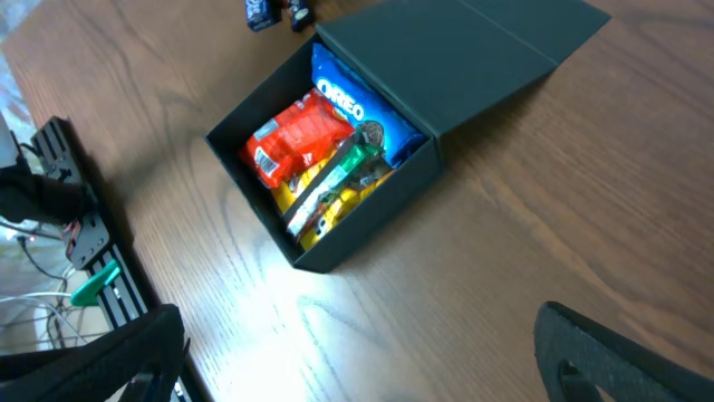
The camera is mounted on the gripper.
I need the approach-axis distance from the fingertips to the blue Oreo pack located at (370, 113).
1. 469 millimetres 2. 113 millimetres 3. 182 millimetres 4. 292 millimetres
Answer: 4.
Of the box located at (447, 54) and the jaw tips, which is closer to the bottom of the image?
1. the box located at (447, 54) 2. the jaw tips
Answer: 2.
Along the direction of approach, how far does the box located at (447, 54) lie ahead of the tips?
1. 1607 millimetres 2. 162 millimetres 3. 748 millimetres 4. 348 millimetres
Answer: 4.
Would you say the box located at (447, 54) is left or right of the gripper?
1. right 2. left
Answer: 1.
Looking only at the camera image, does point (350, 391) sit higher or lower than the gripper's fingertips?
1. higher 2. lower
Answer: 2.
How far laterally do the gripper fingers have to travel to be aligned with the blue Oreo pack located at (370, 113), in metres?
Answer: 0.015 metres to the right
